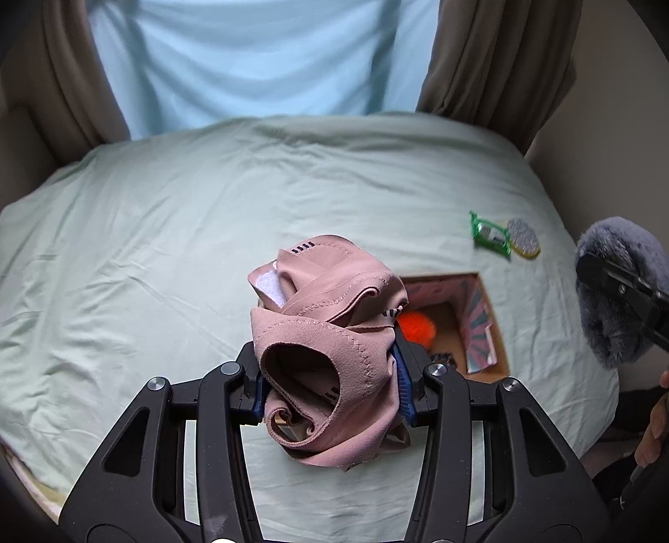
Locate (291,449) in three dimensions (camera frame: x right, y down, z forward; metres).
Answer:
(-0.016, 0.073, 0.077)

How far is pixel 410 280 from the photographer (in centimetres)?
33.7

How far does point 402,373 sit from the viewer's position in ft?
0.272

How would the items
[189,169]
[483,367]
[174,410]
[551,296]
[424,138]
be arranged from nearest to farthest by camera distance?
[174,410]
[483,367]
[551,296]
[189,169]
[424,138]

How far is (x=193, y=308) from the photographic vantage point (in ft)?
1.236

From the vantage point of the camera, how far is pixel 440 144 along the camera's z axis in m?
0.648

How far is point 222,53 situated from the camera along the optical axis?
2.009 ft

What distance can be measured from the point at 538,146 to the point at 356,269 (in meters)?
1.127

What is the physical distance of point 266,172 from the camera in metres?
0.556

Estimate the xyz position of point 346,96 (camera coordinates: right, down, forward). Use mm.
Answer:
(48, -620, 856)

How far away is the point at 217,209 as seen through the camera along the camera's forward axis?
49.0 centimetres

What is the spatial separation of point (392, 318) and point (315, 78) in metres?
0.952

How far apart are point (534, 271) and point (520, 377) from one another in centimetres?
25.9

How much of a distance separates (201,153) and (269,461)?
0.698 meters

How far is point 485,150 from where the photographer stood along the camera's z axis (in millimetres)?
661

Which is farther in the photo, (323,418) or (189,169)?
(189,169)

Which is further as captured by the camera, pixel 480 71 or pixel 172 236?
pixel 480 71
